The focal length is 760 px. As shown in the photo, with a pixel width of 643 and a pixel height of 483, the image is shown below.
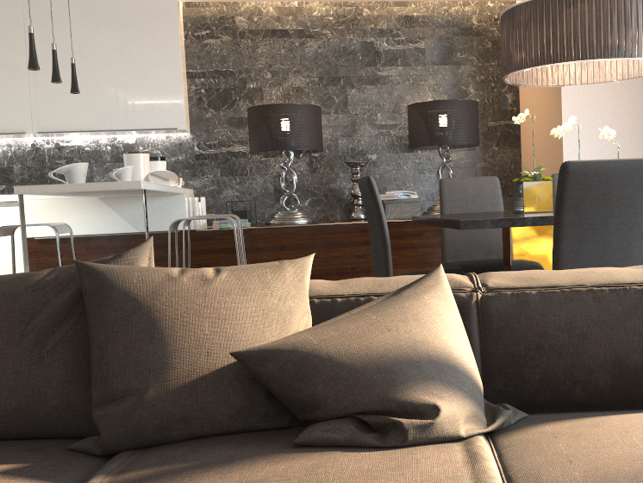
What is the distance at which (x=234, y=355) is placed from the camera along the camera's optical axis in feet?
4.59

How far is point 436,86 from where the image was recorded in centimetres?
661

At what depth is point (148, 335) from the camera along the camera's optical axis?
1.46 meters

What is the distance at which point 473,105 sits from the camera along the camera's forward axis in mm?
6098

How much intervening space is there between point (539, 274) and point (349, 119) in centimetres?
500

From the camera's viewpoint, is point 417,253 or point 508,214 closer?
point 508,214

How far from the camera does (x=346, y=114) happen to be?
6561 millimetres

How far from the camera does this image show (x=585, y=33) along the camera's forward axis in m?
3.18

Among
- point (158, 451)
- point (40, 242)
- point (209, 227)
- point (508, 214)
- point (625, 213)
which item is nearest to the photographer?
point (158, 451)

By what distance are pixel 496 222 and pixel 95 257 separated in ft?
12.0

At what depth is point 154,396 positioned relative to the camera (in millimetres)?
1395

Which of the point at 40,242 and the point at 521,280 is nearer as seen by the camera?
the point at 521,280

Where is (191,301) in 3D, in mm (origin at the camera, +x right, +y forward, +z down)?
(-251, 1506, 117)

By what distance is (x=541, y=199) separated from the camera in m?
3.50

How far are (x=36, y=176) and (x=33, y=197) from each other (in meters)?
0.72

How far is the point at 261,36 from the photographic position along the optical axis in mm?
6480

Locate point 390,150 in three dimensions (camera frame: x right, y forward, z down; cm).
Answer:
(60, 661, -79)

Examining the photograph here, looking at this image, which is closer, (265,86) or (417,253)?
(417,253)

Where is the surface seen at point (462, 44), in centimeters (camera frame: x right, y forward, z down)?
(124, 660, -173)

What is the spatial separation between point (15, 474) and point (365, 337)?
2.05 feet

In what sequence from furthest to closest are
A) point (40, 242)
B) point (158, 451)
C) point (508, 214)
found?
1. point (40, 242)
2. point (508, 214)
3. point (158, 451)

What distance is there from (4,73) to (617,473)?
5.90 meters

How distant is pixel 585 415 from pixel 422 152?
5.31m
